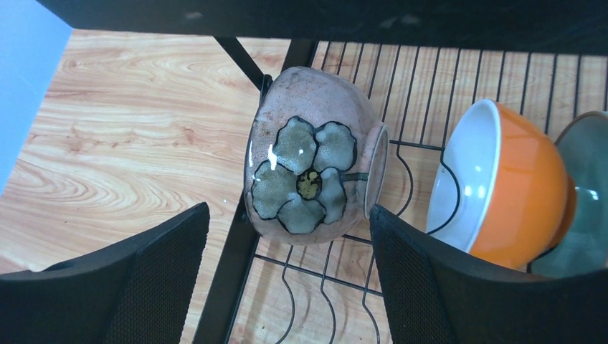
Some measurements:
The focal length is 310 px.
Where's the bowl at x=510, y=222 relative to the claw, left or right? right
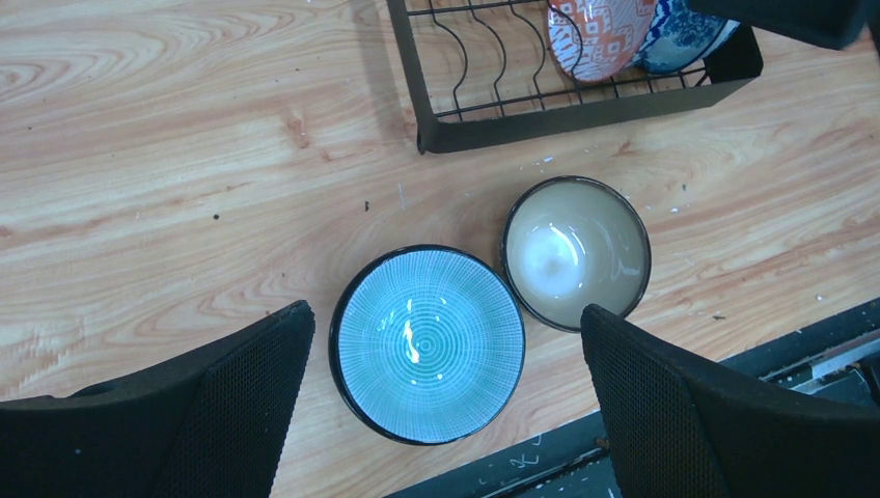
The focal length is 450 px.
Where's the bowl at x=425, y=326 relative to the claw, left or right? left
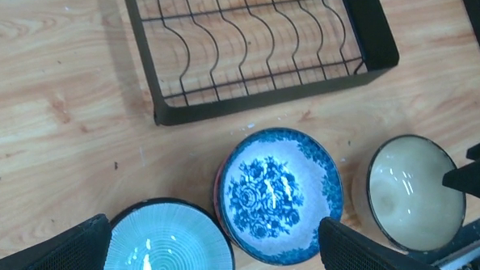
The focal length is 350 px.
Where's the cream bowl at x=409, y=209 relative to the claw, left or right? right
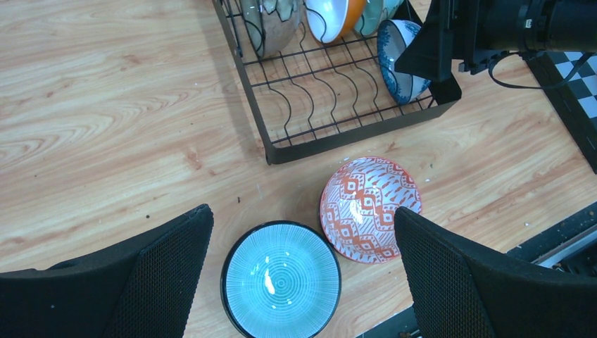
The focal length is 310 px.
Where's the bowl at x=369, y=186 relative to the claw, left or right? right
